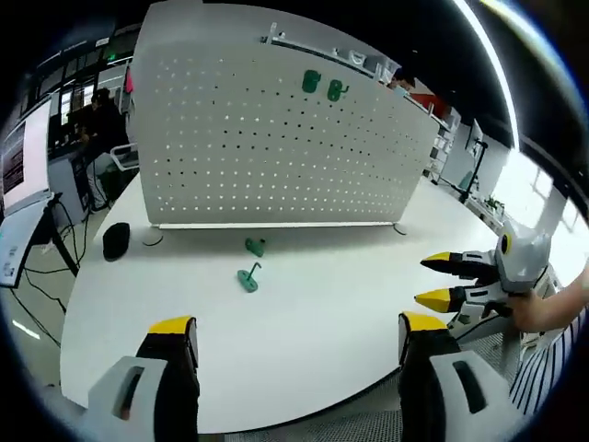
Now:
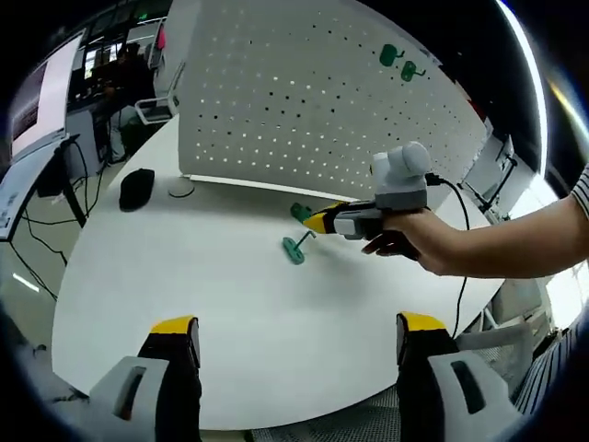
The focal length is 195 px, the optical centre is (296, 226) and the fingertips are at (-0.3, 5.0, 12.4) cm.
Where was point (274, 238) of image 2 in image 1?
[231, 272]
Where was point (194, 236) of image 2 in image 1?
[166, 277]
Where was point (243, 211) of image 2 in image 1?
[205, 251]
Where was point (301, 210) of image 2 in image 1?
[253, 243]
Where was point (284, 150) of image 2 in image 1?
[233, 192]
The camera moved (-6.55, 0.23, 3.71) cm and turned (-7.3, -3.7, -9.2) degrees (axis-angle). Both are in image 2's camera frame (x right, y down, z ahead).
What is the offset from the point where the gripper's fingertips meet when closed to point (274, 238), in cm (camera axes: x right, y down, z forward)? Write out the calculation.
Match in image 1: (231, 272)
Lens distortion: too large to triangulate
Depth by eye: about 29.4 cm
Right of the camera = (x - centre x) * depth / focal length = (274 - 296) * 29.4 / 195 = -3.3 cm
Down from the camera = (y - centre y) * depth / focal length = (238 - 226) * 29.4 / 195 = 1.8 cm
Offset = (right, down, depth) - fingertips = (-3.3, 1.8, 29.4) - (-0.3, 5.0, 12.4) = (-3.0, -3.2, 17.0) cm
Between the fingers? no
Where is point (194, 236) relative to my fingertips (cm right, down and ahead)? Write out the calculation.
Match in image 1: (166, 277)
Lens distortion: too large to triangulate
Depth by eye: about 25.1 cm
Right of the camera: about -14.4 cm
Down from the camera: about 1.3 cm
Offset = (right, down, depth) - fingertips = (-14.4, 1.3, 25.1) - (-0.3, 5.0, 12.4) = (-14.1, -3.7, 12.7) cm
Between the fingers? no
